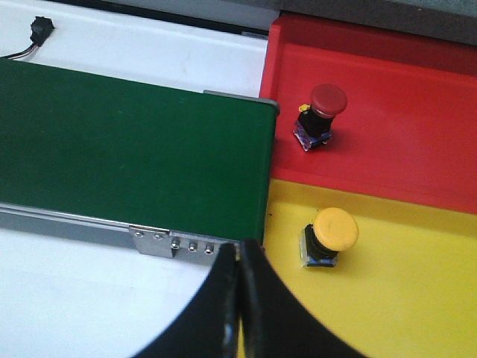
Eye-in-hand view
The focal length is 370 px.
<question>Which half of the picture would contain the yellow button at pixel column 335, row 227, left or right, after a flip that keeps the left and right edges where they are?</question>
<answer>Right</answer>
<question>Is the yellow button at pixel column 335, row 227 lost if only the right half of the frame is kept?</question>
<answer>No</answer>
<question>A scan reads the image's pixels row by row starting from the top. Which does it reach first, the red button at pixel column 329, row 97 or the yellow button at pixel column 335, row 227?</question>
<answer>The red button</answer>
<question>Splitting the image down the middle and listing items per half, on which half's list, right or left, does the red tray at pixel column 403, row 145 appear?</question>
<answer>Right</answer>
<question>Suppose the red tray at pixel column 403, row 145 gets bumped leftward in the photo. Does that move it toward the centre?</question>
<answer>Yes</answer>
